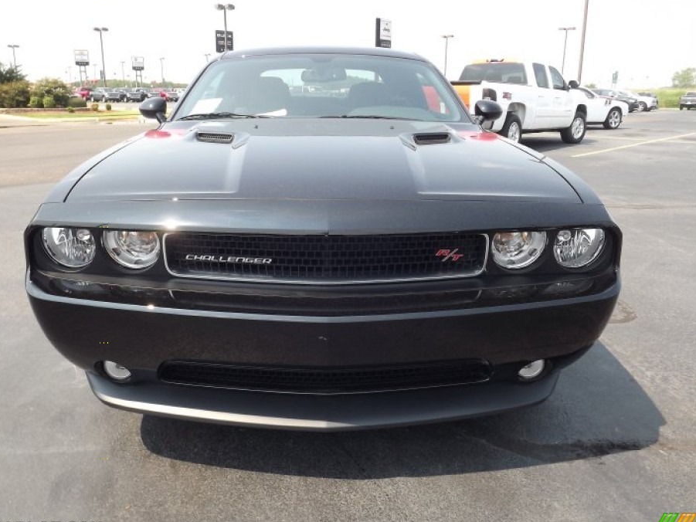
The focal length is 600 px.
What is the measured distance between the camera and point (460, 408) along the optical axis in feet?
6.53

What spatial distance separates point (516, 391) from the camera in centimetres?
212

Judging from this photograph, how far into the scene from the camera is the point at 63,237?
1990 millimetres

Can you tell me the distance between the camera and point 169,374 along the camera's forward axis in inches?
79.9

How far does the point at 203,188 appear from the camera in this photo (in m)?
1.96

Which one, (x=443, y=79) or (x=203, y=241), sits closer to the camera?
(x=203, y=241)

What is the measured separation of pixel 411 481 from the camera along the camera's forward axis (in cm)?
215

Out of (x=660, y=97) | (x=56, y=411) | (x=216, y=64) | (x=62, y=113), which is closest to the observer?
(x=56, y=411)

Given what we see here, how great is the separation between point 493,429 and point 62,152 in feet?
44.0

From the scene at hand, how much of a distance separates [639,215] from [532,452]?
5.32 meters

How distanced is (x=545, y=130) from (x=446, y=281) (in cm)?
1277

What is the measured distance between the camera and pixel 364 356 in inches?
73.8

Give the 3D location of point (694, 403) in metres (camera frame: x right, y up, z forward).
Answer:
(1.55, -0.64, 2.73)

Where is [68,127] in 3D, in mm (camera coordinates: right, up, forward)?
(-11501, 5482, 24598)

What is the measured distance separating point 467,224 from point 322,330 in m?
0.56

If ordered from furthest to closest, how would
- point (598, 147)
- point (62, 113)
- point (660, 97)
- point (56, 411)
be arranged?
point (660, 97) > point (62, 113) > point (598, 147) > point (56, 411)

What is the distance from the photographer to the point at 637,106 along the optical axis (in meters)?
40.9

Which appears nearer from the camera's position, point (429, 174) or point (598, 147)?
point (429, 174)

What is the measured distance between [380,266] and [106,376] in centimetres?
104

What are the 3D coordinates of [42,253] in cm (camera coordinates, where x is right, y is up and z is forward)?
(-103, 2, 201)

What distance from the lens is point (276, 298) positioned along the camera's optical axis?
185cm

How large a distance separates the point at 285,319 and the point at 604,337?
7.64ft

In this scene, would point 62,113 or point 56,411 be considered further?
point 62,113
